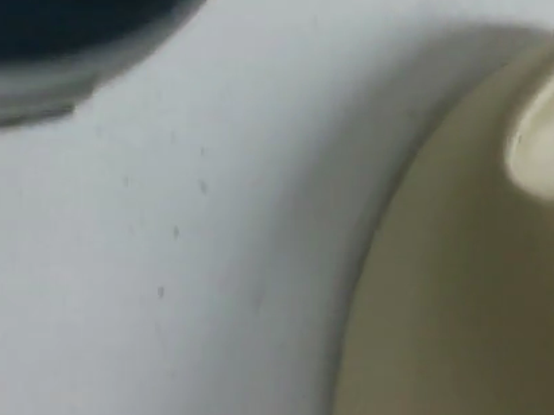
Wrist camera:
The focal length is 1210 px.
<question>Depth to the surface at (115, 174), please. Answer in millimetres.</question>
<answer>Depth: 229 mm.</answer>
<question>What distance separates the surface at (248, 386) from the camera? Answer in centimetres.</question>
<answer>Approximately 24 cm.</answer>
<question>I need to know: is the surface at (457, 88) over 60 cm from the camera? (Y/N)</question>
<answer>N</answer>
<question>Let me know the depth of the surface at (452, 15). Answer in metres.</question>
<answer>It's roughly 0.26 m from the lens.</answer>
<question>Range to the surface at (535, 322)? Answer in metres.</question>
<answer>About 0.22 m.</answer>
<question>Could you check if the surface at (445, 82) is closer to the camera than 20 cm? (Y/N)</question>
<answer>N</answer>
